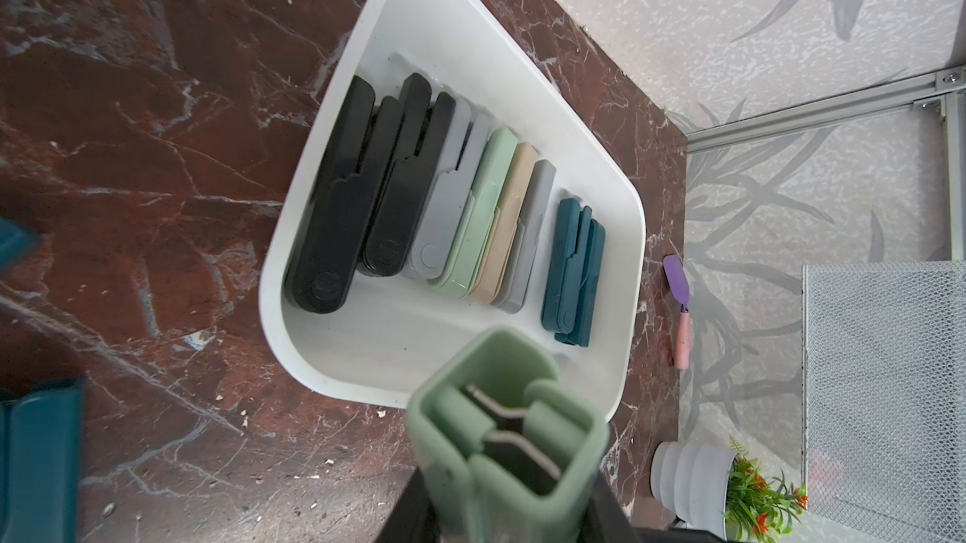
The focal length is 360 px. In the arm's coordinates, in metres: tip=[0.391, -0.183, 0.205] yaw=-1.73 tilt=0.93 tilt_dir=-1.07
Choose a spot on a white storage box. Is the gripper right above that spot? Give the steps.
White storage box: at (623, 186)
Where the gripper would land: (334, 388)
Gap right in the image ≈ 0.301 m
Gap up in the image ≈ 0.150 m
Image right, in the arm's axes = (cos(yaw), sin(yaw)) = (cos(-1.73), sin(-1.73)) = (-0.159, -0.987)
Image up, in the arm's axes = (-sin(yaw), cos(yaw)) = (0.987, -0.159)
Move = gap right × image right + gap up × image up = 0.301 × (-0.159, -0.987) + 0.150 × (0.987, -0.159) = (0.100, -0.321) m
New position = tip + move = (0.391, -0.183) + (0.100, -0.321) = (0.491, -0.504) m
Distance to move = √(0.100² + (-0.321)²) = 0.336 m
Lined up (within 0.02 m)? 0.336 ≥ 0.02, so no
